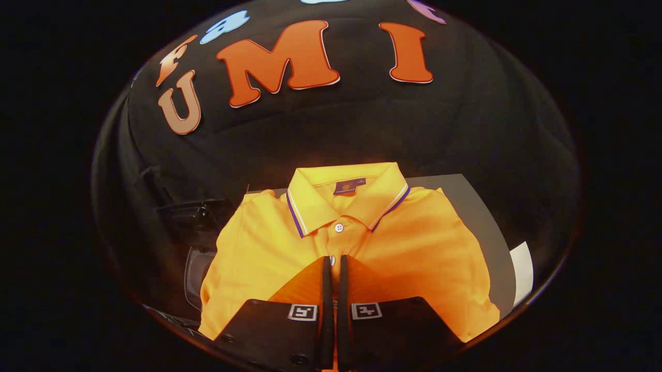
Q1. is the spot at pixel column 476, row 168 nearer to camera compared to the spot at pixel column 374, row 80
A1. no

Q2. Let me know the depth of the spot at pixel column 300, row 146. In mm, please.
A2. Maybe 575 millimetres.

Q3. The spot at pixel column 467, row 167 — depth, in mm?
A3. Its depth is about 621 millimetres.

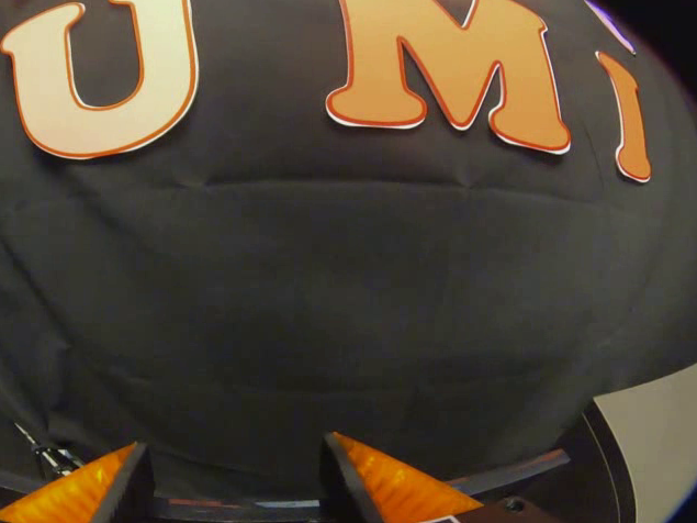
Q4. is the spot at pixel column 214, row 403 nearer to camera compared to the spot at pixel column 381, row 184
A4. no

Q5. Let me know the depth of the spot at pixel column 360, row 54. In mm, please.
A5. Maybe 360 millimetres.

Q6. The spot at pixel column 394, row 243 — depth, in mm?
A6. Its depth is about 478 millimetres.

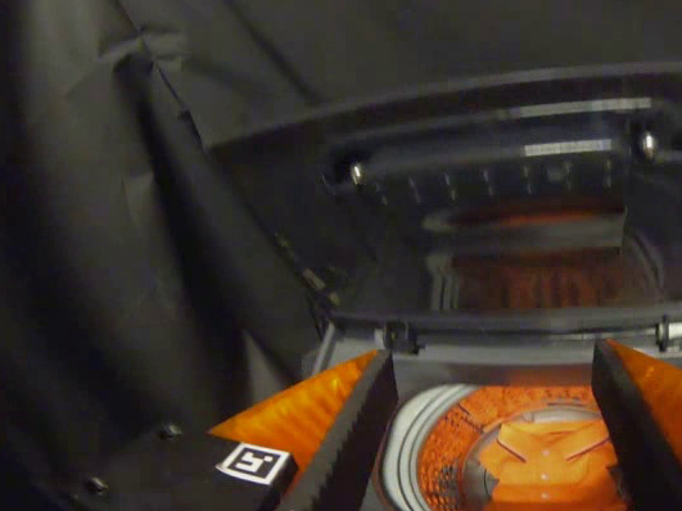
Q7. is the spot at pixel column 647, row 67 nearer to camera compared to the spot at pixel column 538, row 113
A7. yes

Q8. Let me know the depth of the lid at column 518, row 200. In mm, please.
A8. Maybe 203 millimetres.

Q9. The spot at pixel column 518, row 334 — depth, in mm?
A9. Its depth is about 330 millimetres.

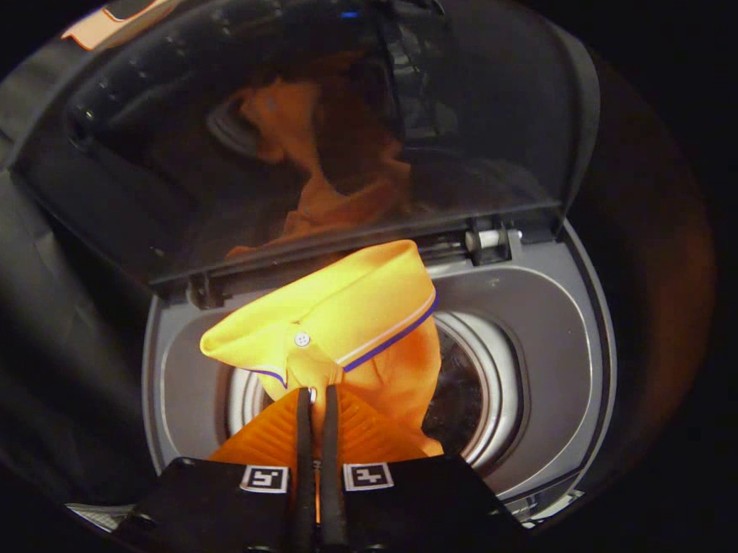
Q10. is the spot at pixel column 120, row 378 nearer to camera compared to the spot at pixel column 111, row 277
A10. yes

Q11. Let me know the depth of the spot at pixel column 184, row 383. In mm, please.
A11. Maybe 185 millimetres.

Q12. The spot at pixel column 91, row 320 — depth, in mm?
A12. Its depth is about 350 millimetres.

